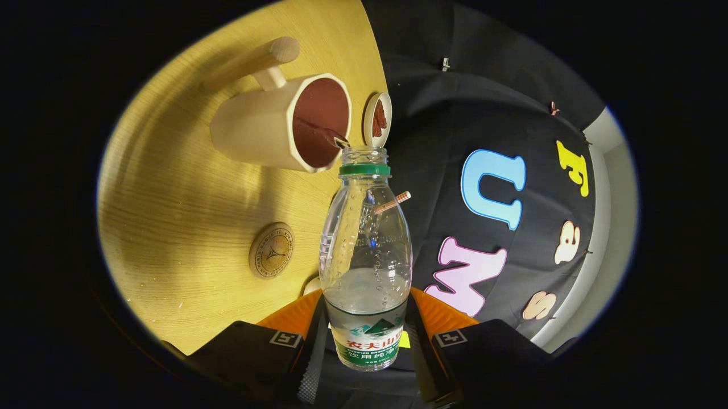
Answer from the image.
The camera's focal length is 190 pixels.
What is the distance between the camera and the round coaster at x=271, y=250, in cm? Round it. Tell me briefly.

In this image, the depth of the round coaster at x=271, y=250 is roughly 22 cm.

Depth of the bottle at x=365, y=255 from the viewer, in cm? Round it. Tell me briefly.

From the viewpoint of this photo, the bottle at x=365, y=255 is 10 cm away.

From this vantage point, how far off is the spot at x=246, y=259, in cm? Round it. Tell me briefly.

The range from the camera to the spot at x=246, y=259 is 18 cm.

